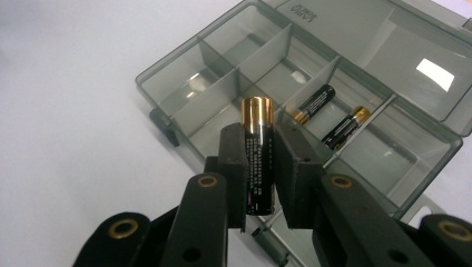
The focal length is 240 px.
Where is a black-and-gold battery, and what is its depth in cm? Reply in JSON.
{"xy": [257, 150], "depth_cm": 10.3}
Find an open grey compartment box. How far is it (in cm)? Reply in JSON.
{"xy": [184, 83], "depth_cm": 23.1}
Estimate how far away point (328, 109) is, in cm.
20.9
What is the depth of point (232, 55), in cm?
24.1
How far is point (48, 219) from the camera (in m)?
0.192
